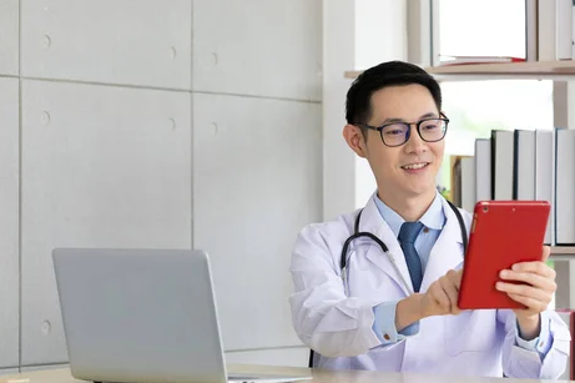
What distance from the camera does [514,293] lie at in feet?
11.0

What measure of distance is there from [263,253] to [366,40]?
78 centimetres

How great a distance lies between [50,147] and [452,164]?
116 cm

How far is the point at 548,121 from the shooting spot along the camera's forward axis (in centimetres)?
604

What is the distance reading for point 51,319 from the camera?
16.8 feet

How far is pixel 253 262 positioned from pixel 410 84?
5.50 ft

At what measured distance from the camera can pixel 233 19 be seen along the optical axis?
5827 millimetres

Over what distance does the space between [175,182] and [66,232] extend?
50cm

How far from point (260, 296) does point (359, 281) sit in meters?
1.76

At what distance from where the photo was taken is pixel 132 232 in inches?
212

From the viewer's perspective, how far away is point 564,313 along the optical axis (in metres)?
5.12

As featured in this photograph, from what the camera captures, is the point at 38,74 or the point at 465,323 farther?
the point at 38,74

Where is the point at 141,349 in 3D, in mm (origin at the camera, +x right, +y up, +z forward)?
(-252, -274, 3220)

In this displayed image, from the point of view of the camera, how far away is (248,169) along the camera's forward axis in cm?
586

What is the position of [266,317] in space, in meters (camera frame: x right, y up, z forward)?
(-0.07, -0.40, 5.90)

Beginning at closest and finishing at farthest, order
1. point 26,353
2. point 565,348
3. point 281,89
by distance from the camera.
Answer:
point 565,348 < point 26,353 < point 281,89

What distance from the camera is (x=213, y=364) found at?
10.1 ft

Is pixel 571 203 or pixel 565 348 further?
pixel 571 203

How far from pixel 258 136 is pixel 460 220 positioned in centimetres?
176

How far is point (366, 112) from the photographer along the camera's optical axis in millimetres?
4343

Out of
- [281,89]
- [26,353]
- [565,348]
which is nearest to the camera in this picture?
[565,348]

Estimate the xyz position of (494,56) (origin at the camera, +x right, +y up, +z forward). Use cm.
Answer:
(57, 37, 516)
